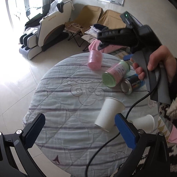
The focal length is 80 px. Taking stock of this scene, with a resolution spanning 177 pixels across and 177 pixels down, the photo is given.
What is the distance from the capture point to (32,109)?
0.766 feet

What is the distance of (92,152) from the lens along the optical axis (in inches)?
7.77

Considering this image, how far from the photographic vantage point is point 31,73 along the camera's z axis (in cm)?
110.7

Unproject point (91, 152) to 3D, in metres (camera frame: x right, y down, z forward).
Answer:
(0.015, 0.191, 0.196)

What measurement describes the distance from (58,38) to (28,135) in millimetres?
1915

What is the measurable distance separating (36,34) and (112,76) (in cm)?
148.5

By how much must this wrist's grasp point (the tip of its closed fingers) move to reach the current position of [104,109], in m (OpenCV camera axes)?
(0.058, 0.021, 0.093)

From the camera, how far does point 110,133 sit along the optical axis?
235 millimetres

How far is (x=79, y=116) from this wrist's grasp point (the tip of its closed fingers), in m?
0.130

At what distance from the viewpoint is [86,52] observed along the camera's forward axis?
1.483 meters

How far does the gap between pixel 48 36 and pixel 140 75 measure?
1612 millimetres

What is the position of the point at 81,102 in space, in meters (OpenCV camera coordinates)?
(-0.021, 0.045, 0.273)

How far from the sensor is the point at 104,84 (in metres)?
0.321

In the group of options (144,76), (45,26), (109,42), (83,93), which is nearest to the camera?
(144,76)

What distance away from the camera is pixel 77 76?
0.319 m

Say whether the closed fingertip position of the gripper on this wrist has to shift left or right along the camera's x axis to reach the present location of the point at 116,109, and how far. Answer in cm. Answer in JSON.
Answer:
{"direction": "right", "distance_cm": 9.3}

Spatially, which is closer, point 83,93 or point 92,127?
point 92,127

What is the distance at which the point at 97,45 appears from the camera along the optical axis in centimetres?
80.7

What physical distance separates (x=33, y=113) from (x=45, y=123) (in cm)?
5.8

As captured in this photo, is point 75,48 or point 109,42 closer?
point 109,42

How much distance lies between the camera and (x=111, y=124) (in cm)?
21.2

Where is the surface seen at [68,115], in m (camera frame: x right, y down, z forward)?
(-0.060, 0.083, 0.246)

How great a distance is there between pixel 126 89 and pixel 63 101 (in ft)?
0.752

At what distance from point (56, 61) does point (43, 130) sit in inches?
51.14

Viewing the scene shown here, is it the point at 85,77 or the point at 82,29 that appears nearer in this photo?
the point at 85,77

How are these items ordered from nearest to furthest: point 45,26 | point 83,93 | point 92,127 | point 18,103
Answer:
1. point 92,127
2. point 83,93
3. point 18,103
4. point 45,26

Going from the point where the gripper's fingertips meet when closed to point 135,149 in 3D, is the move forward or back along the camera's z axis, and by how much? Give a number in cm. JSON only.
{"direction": "back", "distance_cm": 8.4}
